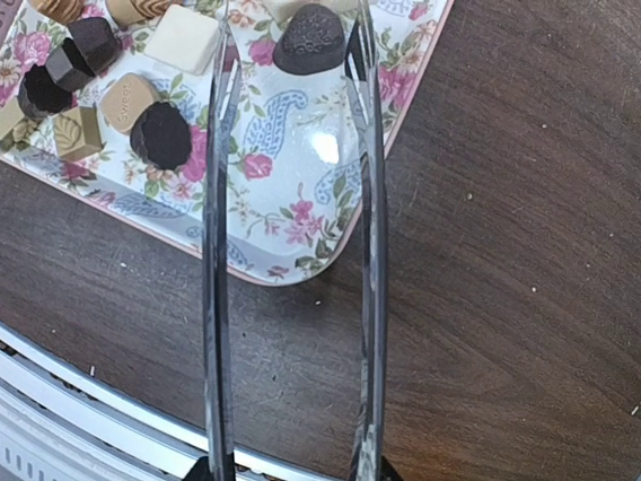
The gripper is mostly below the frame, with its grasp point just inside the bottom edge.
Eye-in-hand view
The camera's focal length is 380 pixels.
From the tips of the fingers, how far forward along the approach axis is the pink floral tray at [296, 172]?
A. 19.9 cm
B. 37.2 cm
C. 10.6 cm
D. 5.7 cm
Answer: C
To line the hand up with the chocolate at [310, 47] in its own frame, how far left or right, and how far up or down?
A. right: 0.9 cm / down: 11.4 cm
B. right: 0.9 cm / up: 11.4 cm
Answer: B
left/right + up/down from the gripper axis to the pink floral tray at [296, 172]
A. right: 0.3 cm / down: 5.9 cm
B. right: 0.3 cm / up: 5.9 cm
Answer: B
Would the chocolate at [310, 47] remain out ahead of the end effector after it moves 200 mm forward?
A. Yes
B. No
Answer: B
